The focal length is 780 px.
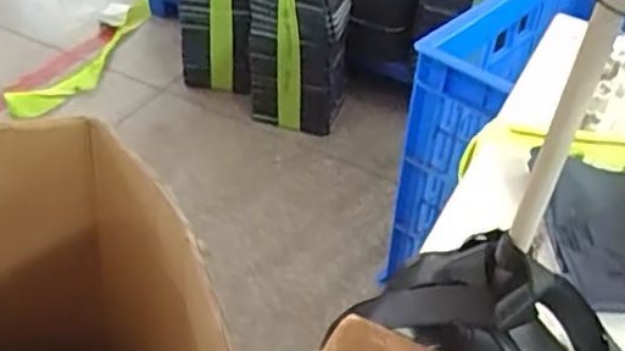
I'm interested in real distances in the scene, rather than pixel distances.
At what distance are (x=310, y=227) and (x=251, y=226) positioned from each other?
0.14 metres

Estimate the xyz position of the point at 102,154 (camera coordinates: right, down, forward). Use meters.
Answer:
(-0.269, -0.027, 1.015)

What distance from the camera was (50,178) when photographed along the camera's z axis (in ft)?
3.42

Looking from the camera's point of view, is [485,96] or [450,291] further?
[485,96]

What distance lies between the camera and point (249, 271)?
1.71 m

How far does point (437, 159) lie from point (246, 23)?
35.86 inches

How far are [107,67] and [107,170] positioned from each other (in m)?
1.43

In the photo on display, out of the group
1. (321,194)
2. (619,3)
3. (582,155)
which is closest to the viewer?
(619,3)

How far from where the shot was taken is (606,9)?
37.7 centimetres

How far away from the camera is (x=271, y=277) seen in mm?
1610

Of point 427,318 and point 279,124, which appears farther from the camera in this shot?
point 279,124

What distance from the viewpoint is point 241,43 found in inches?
81.30

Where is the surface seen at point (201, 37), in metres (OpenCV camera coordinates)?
(-0.304, -0.380, 2.157)

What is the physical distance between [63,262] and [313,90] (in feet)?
3.25

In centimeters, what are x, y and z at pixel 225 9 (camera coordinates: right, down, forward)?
(-22.1, -42.7, 201.1)

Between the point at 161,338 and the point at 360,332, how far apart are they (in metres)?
0.75

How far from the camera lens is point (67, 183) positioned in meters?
1.05

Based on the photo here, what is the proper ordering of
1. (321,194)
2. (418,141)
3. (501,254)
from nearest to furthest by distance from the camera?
(501,254) < (418,141) < (321,194)

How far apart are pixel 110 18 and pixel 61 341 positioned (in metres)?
1.72

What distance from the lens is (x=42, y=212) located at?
107.8cm

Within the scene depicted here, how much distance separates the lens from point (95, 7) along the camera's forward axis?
2714 mm

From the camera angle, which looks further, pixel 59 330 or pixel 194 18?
pixel 194 18

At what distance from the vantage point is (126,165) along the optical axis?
1.01 meters
